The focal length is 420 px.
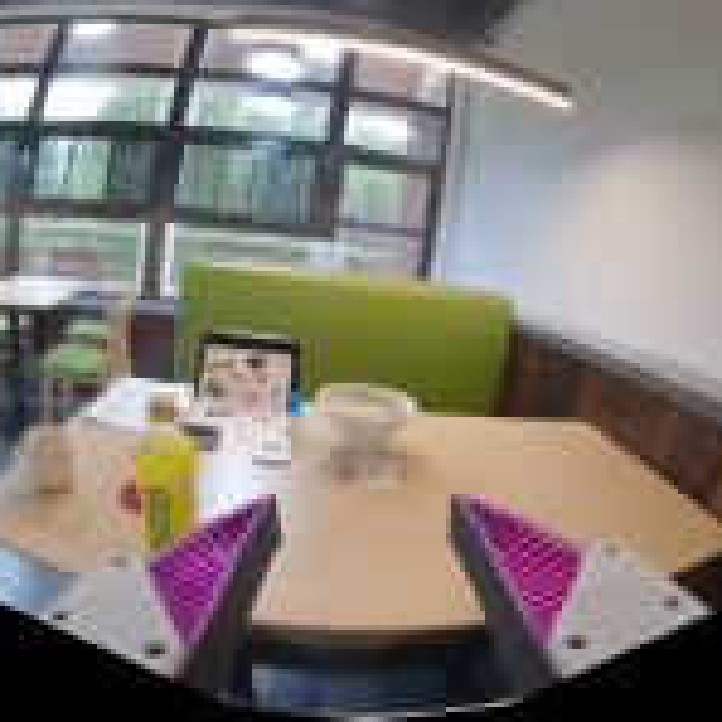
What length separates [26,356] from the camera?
2.302 metres

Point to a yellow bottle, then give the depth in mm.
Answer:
(167,472), 370 mm

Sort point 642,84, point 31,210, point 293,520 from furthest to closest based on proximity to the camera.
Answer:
point 31,210, point 642,84, point 293,520

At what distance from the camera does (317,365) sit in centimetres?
162.6

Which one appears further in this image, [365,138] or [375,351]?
[365,138]

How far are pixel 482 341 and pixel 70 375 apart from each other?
1970mm

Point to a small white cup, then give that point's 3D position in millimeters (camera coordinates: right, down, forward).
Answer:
(60,462), at (-437, 155, 486)

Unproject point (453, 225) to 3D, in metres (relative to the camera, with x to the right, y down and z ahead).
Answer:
(0.740, -1.087, 3.232)

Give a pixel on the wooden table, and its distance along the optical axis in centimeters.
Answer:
[409, 535], 57.9 centimeters

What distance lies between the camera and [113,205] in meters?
2.867

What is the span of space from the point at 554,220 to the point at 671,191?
778mm

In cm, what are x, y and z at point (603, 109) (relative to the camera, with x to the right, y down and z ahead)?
(105.7, -108.5, 137.0)

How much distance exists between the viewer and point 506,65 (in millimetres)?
1122

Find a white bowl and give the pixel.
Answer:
(361,419)

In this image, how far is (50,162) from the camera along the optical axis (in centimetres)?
254.2

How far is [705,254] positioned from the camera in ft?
3.067

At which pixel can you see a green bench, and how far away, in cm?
(370,331), 163.2 cm

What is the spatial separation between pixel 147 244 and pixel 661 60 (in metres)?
3.577

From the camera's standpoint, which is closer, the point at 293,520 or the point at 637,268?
the point at 293,520

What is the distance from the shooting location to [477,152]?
2.808 meters

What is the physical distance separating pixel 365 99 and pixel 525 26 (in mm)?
1550

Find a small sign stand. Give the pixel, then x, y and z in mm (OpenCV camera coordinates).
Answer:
(249, 380), at (-263, 47, 977)

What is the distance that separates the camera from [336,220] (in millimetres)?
3368
